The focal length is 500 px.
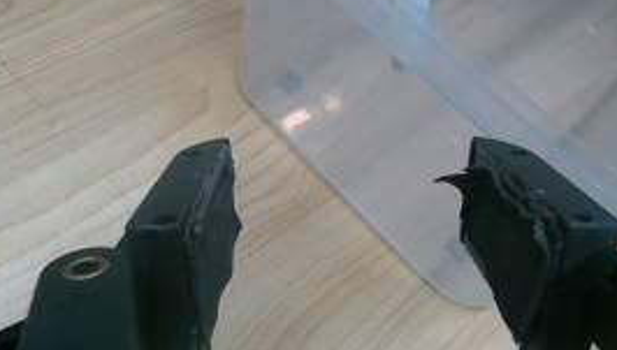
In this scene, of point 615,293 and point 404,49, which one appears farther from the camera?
point 404,49

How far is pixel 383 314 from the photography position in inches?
8.14

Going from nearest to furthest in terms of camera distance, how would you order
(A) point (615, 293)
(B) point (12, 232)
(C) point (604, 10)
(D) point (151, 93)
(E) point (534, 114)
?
(A) point (615, 293) < (E) point (534, 114) < (B) point (12, 232) < (D) point (151, 93) < (C) point (604, 10)

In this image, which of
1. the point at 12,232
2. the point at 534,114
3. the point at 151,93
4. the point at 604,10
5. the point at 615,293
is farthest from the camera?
the point at 604,10

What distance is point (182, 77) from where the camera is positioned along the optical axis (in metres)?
0.250

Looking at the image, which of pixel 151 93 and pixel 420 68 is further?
pixel 151 93

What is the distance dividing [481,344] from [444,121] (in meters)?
0.103

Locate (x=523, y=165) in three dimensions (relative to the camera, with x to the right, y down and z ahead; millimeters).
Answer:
(40, -2, 94)

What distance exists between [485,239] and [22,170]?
188 mm

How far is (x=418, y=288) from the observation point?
0.710 ft

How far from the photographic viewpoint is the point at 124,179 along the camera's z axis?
0.215m

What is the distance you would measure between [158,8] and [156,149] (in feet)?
0.300

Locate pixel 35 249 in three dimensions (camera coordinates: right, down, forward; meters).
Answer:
(-0.104, 0.028, 0.192)

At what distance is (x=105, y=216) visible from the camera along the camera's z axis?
204 millimetres

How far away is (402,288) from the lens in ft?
0.705

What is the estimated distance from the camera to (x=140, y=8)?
26.9cm

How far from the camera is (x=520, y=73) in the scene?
306 millimetres

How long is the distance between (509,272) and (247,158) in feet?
0.523

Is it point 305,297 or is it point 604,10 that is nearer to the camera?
point 305,297

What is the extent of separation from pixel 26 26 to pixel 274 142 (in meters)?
0.135

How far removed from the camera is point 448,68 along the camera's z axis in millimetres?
146

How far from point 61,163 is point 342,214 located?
0.123 meters

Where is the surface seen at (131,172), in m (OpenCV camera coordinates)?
(-0.076, -0.001, 0.217)
